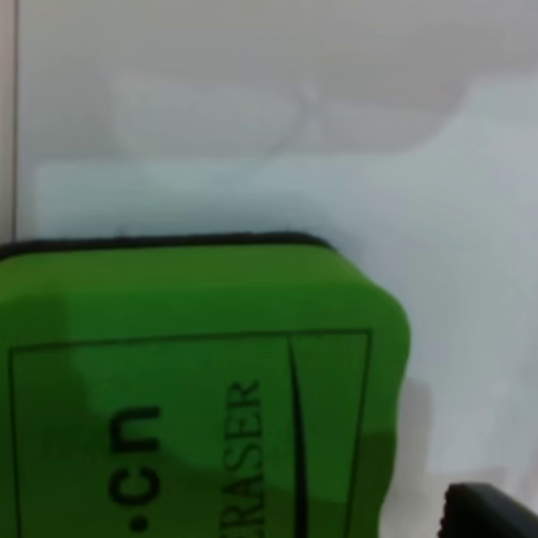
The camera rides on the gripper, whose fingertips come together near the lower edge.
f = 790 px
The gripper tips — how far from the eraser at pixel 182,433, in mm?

Approximately 33 mm.

